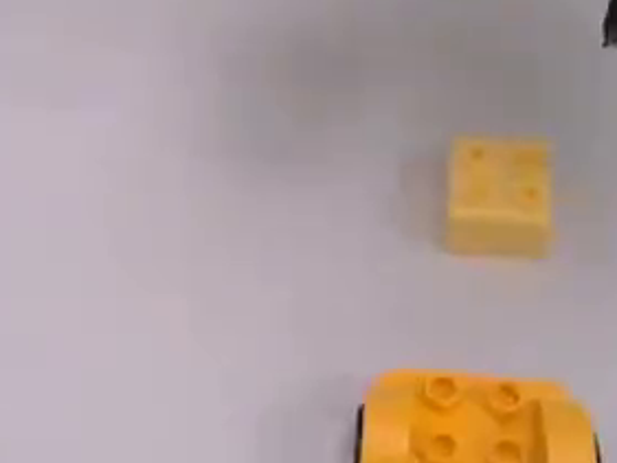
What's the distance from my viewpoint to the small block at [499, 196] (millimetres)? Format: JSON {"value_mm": 277}
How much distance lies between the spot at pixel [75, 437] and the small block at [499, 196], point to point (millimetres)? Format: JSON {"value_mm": 149}
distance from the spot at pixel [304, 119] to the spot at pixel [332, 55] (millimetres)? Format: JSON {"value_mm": 41}
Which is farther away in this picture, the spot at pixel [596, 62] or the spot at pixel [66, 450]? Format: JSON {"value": "spot at pixel [596, 62]"}
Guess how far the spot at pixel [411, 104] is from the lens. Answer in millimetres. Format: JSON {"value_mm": 335}
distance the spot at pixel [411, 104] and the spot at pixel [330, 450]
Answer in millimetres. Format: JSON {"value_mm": 146}
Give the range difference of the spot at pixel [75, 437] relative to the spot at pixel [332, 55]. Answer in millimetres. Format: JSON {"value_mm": -105}
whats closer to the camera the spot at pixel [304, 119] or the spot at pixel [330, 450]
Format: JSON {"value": "spot at pixel [330, 450]"}
